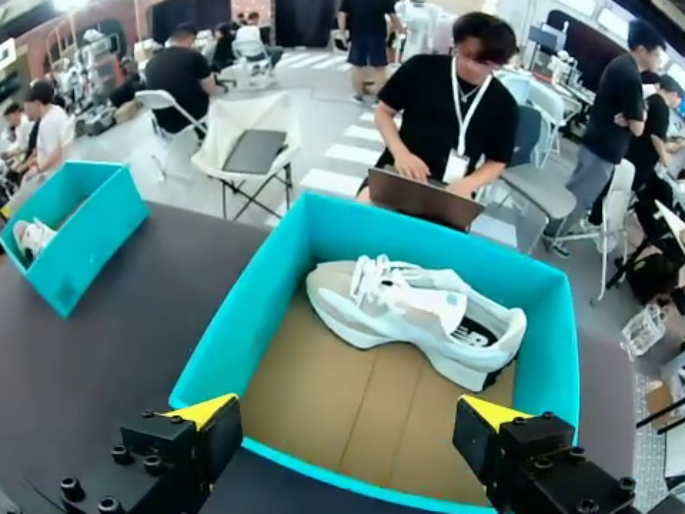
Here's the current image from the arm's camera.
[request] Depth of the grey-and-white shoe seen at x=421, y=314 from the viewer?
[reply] 0.302 m
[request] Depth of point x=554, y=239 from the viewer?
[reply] 1.644 m
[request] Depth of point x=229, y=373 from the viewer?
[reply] 0.294 m
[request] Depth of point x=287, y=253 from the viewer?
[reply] 0.380 m
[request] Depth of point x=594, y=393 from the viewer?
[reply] 0.338 m
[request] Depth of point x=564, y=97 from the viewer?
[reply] 2.659 m
